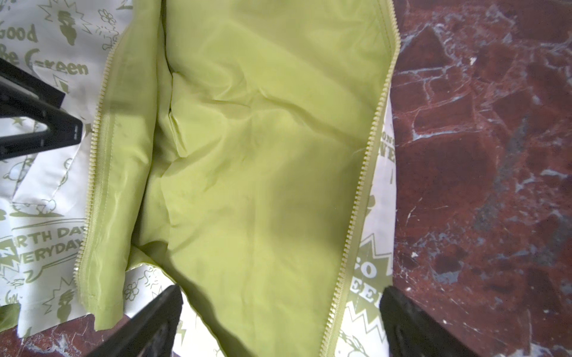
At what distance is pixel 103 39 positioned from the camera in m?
0.196

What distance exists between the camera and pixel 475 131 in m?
0.160

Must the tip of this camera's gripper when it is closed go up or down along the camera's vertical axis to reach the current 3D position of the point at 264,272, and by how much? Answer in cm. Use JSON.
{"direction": "down", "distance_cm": 2.4}

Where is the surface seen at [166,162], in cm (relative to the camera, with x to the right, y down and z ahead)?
(-11.2, -1.7, 20.1)

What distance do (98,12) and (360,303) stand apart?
33.9 cm

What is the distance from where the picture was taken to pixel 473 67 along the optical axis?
0.546ft

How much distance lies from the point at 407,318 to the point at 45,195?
0.904 ft

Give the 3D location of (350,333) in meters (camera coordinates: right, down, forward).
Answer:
(0.050, 0.101, 0.141)

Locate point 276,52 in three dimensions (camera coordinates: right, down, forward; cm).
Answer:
(-0.2, -10.8, 18.2)

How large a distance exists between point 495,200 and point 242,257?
20.3 centimetres

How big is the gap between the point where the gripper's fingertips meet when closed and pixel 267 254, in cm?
8.2

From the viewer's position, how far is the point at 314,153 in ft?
0.578

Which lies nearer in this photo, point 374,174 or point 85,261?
point 374,174

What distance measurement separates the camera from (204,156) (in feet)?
0.621

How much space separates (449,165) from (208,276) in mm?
223

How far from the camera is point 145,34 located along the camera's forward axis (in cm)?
19.2

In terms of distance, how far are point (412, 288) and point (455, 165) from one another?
0.317ft

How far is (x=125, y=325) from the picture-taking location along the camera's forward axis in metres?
0.068

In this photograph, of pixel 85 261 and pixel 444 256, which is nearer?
pixel 444 256

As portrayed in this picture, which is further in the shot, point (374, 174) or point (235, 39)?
point (235, 39)

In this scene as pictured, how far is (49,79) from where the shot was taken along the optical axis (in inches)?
6.80

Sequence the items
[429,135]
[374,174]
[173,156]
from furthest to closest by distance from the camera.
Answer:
1. [173,156]
2. [429,135]
3. [374,174]

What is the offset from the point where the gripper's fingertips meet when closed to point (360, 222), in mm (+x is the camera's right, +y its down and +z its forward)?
(60, -21, 51)

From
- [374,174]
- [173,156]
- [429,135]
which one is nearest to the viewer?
[374,174]

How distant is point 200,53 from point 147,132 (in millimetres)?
86

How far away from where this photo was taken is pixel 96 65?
193mm

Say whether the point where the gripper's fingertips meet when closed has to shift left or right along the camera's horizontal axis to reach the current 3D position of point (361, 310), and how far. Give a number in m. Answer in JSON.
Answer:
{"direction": "right", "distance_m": 0.058}
